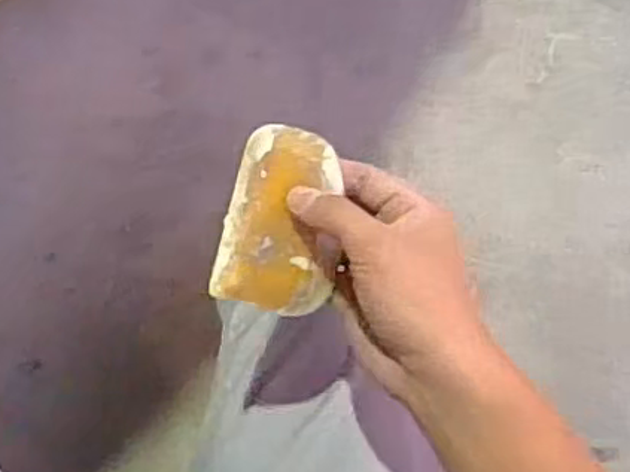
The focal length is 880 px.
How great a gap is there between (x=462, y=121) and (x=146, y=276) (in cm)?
34.7

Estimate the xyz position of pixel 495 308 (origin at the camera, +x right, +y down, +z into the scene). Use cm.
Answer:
(17.5, 7.1, 86.6)

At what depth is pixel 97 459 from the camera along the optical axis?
80.7 cm

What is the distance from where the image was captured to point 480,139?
0.879 m

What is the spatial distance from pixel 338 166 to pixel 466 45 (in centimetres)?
46.2

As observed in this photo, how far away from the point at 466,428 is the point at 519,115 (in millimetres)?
522

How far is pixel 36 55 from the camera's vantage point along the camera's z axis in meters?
0.830

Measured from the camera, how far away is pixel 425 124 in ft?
2.899

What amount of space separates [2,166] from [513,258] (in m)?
0.506

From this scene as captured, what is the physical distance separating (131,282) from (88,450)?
0.527 ft

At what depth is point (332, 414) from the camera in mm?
540

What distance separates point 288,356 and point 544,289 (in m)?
0.374

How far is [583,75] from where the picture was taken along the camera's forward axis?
87.1cm

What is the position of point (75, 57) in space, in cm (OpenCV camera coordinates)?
(-23.1, -17.2, 83.3)

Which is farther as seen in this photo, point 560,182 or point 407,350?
point 560,182

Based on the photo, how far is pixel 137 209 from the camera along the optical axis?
0.837 m

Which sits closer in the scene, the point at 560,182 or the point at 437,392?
the point at 437,392

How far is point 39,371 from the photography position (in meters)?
0.828

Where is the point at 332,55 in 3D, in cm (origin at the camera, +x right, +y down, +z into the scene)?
(1.7, -17.8, 86.7)

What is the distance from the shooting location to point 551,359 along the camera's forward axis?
856mm
